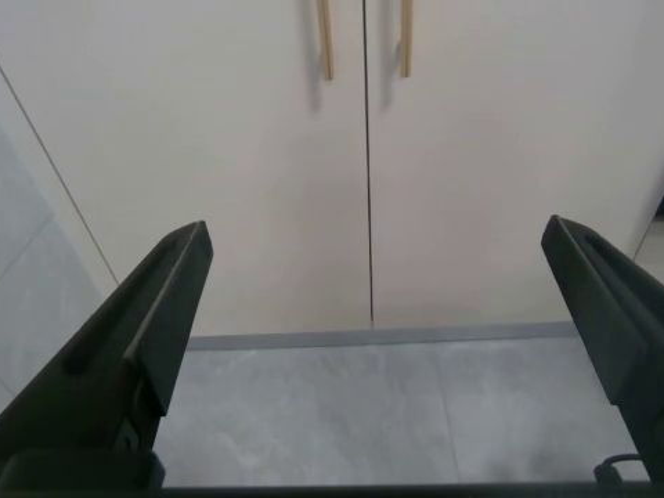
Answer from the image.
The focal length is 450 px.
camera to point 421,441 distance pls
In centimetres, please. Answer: 74.8
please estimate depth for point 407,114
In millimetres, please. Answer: 535
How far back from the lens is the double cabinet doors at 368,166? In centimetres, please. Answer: 58.6
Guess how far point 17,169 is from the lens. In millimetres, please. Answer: 571
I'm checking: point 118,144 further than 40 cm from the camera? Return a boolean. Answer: true
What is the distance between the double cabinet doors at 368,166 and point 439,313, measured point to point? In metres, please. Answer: 0.320
